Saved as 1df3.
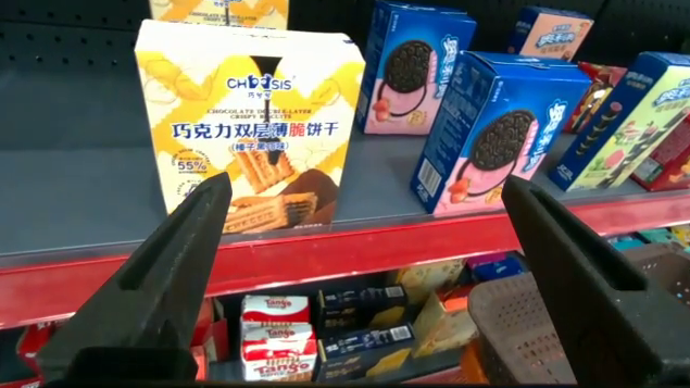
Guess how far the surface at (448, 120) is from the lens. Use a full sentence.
The z-distance from the camera to the surface at (448, 120) is 11.5 inches.

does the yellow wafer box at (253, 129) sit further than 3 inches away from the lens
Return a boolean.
True

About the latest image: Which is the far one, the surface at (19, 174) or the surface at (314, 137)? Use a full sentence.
In terms of distance to the camera, between the surface at (19, 174) and the surface at (314, 137) the larger belongs to the surface at (19, 174).

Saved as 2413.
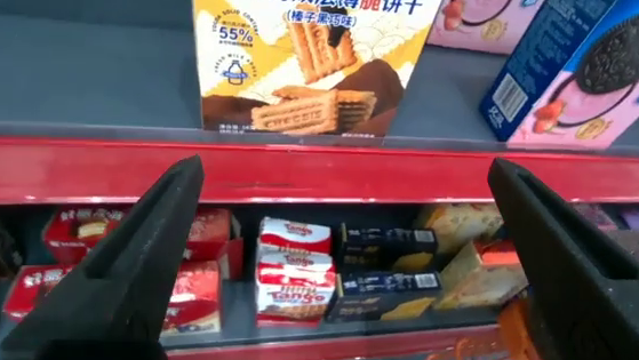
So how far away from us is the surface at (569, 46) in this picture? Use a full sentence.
Looking through the camera, the surface at (569, 46) is about 8.8 inches away.

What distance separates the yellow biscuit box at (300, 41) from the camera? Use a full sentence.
The camera's distance to the yellow biscuit box at (300, 41) comes out to 7.4 inches.

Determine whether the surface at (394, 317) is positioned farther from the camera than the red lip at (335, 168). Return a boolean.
True

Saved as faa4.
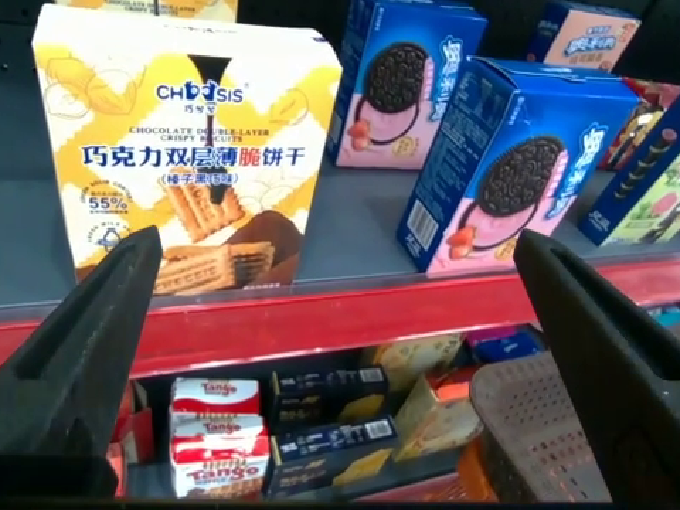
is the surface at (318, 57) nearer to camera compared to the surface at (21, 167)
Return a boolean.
True

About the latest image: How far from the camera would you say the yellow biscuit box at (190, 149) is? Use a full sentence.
From the lens, the yellow biscuit box at (190, 149) is about 7.8 inches away.

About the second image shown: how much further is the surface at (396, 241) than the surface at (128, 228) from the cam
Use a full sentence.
The range offset of the surface at (396, 241) beyond the surface at (128, 228) is 19.5 inches.

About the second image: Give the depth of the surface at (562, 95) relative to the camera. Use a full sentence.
The distance between the lens and the surface at (562, 95) is 9.6 inches.

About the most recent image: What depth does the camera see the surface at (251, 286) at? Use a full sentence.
The range from the camera to the surface at (251, 286) is 10.6 inches.

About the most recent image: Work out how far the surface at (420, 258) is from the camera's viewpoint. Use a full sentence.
From the lens, the surface at (420, 258) is about 12.9 inches away.

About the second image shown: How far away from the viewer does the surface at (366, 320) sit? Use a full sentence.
From the look of it, the surface at (366, 320) is 23.0 inches from the camera.

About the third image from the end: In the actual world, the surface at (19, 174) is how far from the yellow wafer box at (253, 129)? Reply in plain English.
Straight-line distance, the surface at (19, 174) to the yellow wafer box at (253, 129): 8.8 inches.

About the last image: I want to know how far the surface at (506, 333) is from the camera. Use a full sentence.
The image puts the surface at (506, 333) at a depth of 27.0 inches.

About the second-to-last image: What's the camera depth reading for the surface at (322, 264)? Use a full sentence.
The estimated depth of the surface at (322, 264) from the camera is 19.6 inches.

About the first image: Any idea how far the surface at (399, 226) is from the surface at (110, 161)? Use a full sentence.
A straight line from the surface at (399, 226) to the surface at (110, 161) would be 10.4 inches long.

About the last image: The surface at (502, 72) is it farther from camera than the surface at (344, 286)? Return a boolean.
False

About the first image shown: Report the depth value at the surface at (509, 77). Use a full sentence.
Measured from the camera, the surface at (509, 77) is 9.7 inches away.

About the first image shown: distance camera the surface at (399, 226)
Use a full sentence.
From where the picture was taken, the surface at (399, 226) is about 12.3 inches away.

